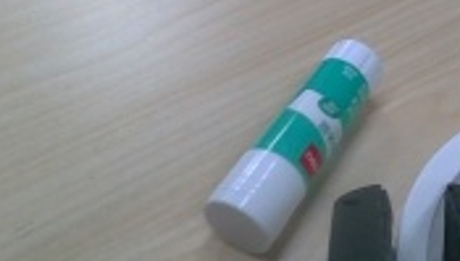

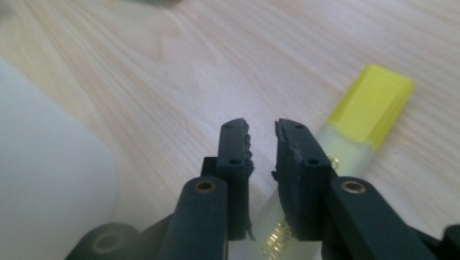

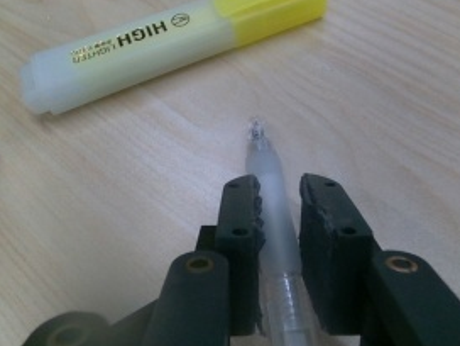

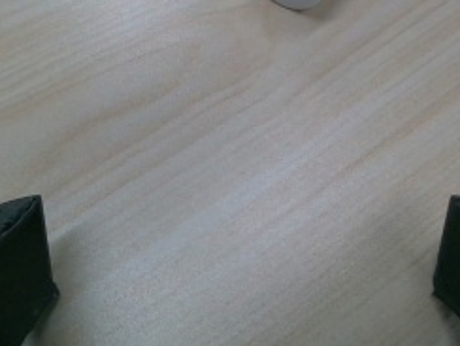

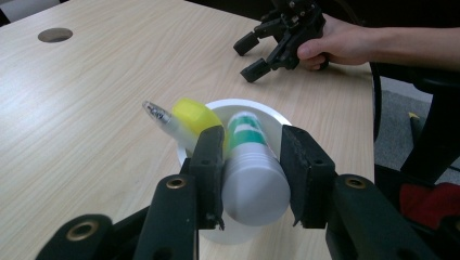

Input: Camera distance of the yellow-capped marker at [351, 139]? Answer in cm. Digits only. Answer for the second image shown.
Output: 12.2
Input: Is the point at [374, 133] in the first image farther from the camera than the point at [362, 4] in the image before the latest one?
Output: yes
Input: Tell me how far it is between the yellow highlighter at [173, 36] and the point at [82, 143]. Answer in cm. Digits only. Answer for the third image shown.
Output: 5.3
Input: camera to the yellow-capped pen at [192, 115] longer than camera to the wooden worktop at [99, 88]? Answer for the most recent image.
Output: no
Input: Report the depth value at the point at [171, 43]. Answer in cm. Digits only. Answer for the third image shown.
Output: 14.0
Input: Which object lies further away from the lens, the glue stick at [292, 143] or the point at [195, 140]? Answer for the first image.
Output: point at [195, 140]
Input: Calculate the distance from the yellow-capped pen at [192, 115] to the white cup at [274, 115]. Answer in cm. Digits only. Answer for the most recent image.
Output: 7.1
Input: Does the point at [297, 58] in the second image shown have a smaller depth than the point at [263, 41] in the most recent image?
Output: yes
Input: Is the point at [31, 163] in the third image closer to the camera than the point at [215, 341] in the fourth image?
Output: no
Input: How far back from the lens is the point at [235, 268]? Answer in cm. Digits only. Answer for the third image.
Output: 7.3
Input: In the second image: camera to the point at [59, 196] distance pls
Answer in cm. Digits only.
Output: 10.1
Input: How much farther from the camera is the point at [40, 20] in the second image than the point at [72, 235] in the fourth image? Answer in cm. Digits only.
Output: 12.2
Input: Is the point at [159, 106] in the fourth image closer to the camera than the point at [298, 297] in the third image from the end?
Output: no
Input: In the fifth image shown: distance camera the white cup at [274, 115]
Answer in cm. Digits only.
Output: 18.4
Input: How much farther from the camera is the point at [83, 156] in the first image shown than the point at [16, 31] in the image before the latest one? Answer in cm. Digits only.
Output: 9.9
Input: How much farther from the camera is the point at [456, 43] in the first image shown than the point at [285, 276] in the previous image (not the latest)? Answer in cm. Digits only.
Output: 17.3
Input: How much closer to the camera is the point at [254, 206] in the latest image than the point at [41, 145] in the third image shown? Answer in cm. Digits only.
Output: 5.9
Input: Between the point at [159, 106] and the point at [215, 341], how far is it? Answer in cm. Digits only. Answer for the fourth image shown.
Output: 6.9
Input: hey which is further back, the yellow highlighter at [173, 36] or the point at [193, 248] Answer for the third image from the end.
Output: yellow highlighter at [173, 36]
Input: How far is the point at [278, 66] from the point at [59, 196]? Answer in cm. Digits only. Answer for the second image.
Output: 12.0
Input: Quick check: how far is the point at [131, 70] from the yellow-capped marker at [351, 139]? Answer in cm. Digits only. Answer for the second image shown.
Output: 13.5
